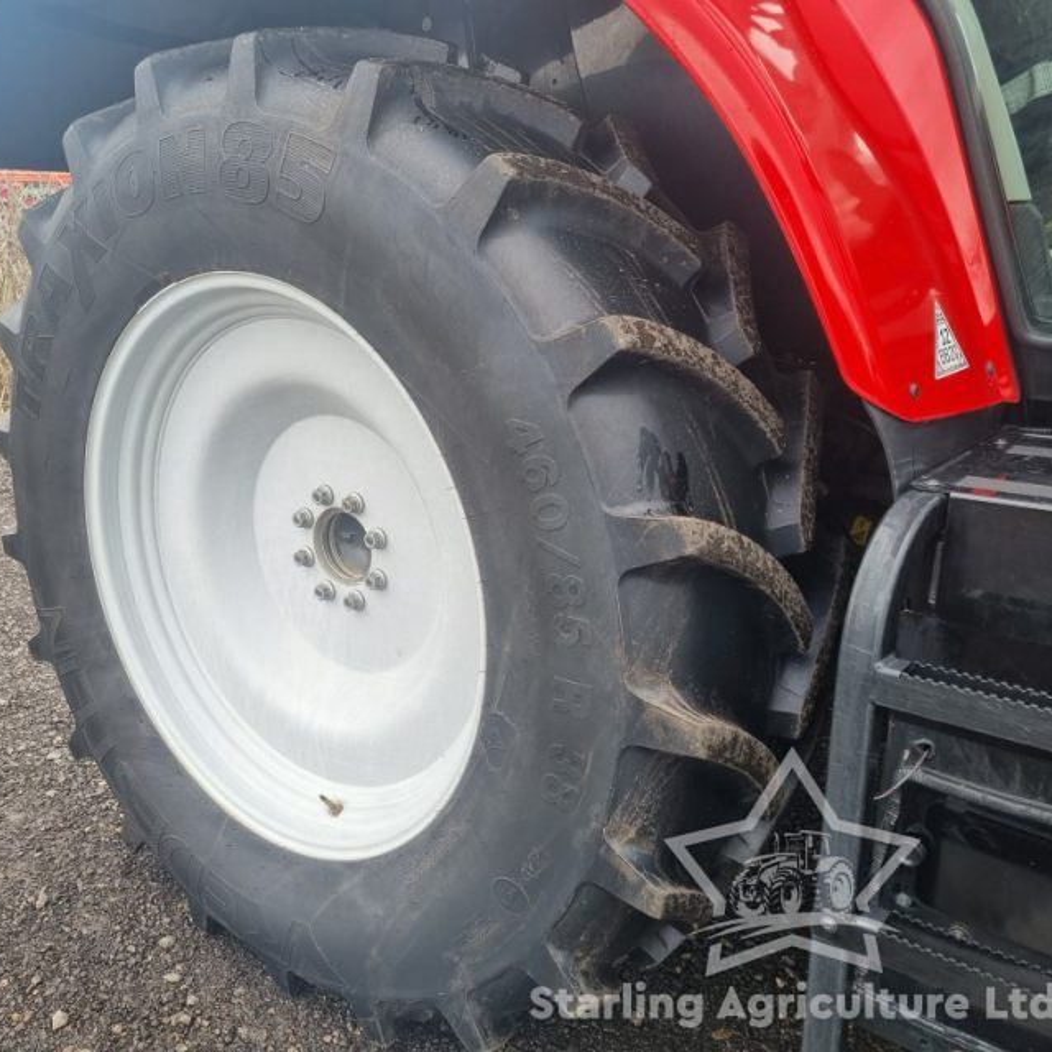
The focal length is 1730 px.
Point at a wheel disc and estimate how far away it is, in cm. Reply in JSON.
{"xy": [283, 564], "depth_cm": 318.3}
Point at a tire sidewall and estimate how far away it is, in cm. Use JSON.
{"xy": [512, 531], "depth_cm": 251.0}
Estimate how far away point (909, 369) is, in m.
2.369
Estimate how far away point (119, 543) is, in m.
3.258
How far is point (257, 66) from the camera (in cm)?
271.6
